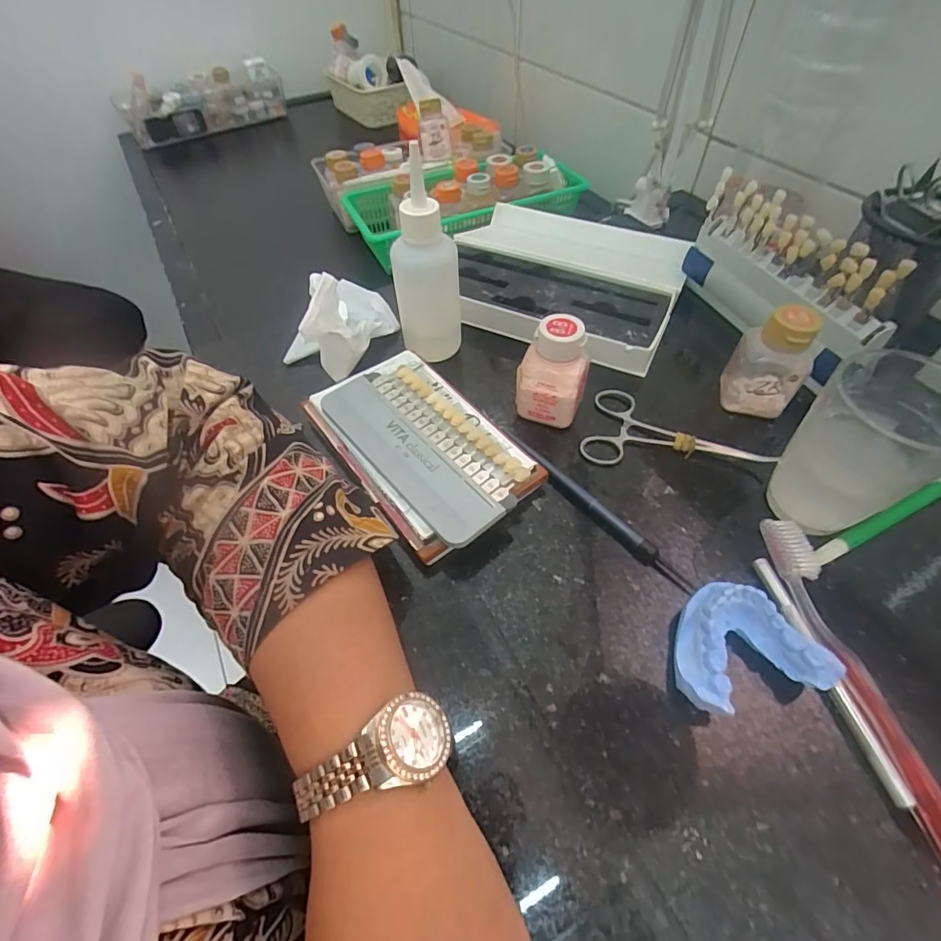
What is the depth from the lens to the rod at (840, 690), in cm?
23.4
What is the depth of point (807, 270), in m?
0.351
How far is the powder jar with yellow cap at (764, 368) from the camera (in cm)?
31.8
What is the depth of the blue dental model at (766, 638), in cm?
23.1
